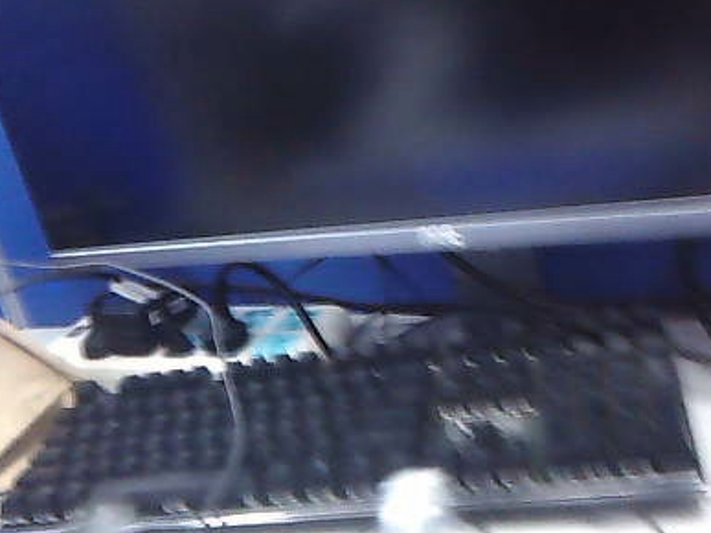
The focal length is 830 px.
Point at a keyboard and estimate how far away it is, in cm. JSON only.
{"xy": [531, 425], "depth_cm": 47.5}
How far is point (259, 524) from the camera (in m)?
0.488
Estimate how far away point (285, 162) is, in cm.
52.8
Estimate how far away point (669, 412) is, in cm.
45.2
